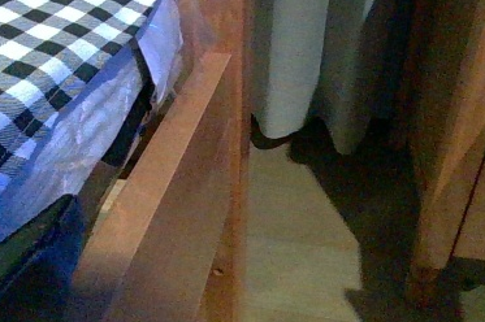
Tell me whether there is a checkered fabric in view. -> Yes, a black and white checkered fabric is in view.
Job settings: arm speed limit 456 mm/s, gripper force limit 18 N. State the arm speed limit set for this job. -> The arm speed limit is 456 mm/s.
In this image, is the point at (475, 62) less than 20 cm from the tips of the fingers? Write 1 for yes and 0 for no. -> 0
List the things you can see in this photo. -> I can see a checkered cloth, clear plastic covering, a wooden bed frame, a hanging curtain, a piece of wooden furniture and the floor.
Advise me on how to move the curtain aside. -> Grip the fabric lightly and slide it slowly.
